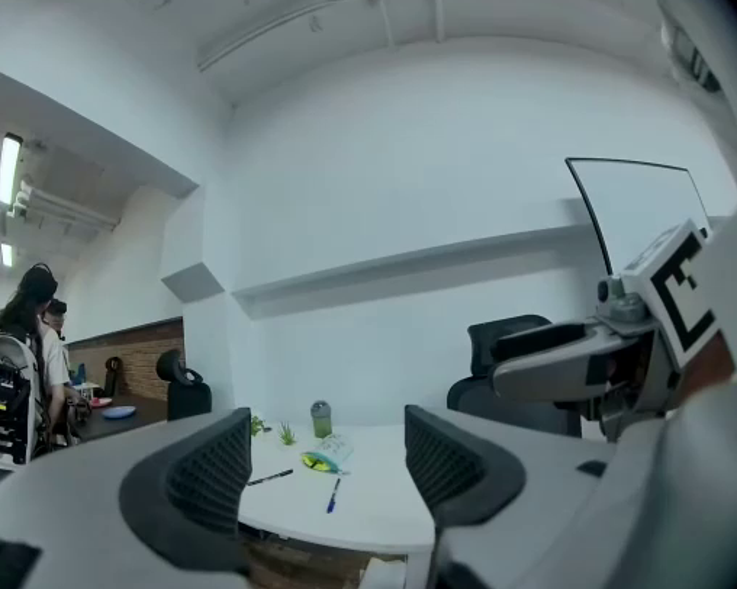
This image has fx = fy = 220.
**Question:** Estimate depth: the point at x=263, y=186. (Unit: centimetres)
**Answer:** ~106.9 cm

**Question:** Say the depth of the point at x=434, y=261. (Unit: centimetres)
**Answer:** ~102.0 cm

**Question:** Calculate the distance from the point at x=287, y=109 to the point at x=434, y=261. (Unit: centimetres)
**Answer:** ~134.2 cm

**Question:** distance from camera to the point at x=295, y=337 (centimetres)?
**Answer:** ~108.3 cm

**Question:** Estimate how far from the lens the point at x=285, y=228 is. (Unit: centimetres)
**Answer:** ~100.0 cm

